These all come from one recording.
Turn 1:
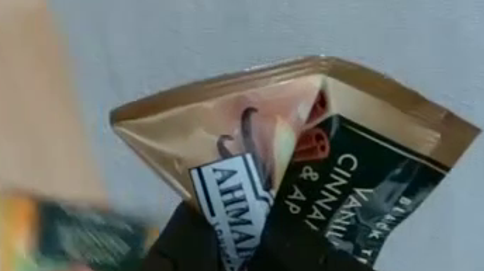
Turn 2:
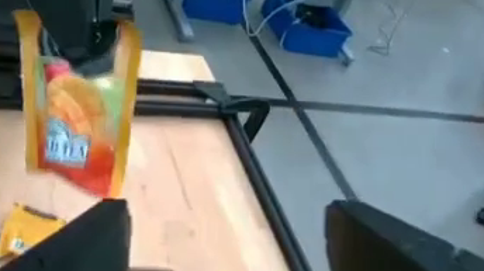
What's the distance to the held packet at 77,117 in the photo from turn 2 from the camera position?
around 19.0 cm
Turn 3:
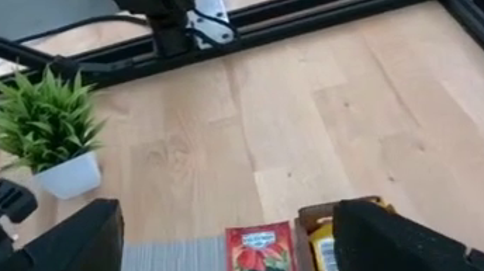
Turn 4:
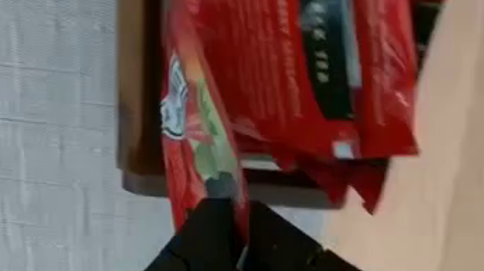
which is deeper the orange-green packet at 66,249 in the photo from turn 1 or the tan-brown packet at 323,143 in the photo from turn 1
the orange-green packet
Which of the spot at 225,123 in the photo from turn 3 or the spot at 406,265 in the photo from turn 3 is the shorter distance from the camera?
the spot at 406,265 in the photo from turn 3
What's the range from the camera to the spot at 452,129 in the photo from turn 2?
around 293.3 cm
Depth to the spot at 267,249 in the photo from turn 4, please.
around 7.7 cm
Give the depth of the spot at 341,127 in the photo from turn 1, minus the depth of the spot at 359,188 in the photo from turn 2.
-208.1 cm
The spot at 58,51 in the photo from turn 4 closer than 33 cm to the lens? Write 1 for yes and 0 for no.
1
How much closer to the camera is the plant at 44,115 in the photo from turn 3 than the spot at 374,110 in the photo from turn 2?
232.0 cm
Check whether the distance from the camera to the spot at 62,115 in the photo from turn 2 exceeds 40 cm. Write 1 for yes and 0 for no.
0
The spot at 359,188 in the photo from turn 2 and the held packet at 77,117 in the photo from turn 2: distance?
around 209.7 cm
